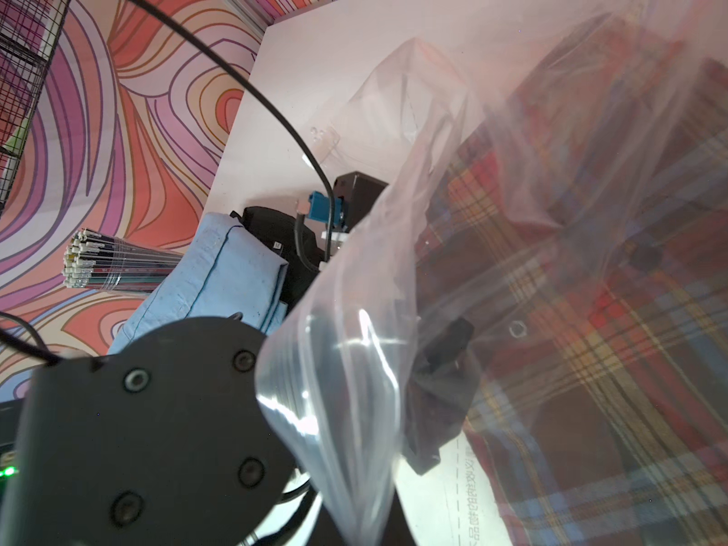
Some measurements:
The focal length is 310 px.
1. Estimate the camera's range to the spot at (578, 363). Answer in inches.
7.3
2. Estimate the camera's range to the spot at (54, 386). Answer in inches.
3.3
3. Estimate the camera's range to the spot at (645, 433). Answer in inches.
6.3
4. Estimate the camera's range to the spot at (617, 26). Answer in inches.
9.5
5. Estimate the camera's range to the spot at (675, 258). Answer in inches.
6.7
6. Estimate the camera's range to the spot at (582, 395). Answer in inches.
7.1
